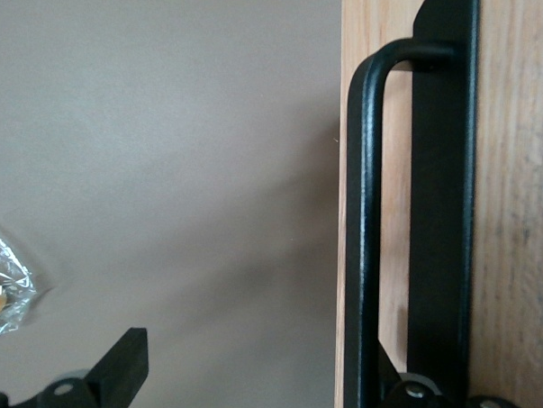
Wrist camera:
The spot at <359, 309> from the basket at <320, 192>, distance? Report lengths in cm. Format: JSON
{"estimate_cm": null}
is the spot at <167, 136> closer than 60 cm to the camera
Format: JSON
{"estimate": true}
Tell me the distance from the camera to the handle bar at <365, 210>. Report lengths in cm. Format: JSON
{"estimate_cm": 10.0}
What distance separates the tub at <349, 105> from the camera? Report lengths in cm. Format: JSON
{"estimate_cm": null}
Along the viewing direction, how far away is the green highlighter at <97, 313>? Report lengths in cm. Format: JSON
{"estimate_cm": null}
